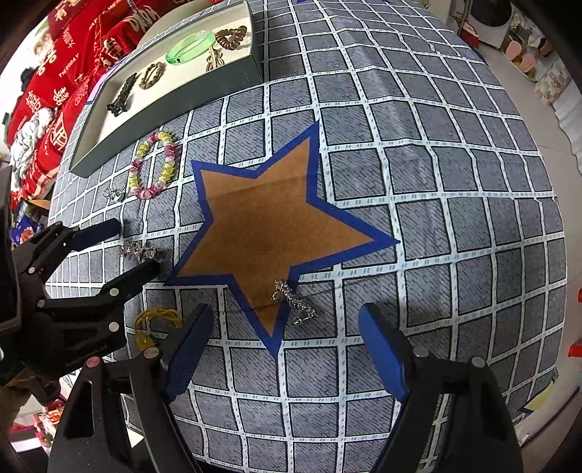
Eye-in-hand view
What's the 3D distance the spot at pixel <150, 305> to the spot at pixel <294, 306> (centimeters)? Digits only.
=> 12.3
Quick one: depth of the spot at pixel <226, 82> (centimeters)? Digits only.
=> 15.3
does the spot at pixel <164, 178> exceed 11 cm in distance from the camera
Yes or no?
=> yes
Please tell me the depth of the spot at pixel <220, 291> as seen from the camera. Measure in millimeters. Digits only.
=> 148
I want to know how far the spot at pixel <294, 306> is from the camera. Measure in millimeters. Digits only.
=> 135
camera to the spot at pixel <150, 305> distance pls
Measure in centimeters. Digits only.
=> 16.1
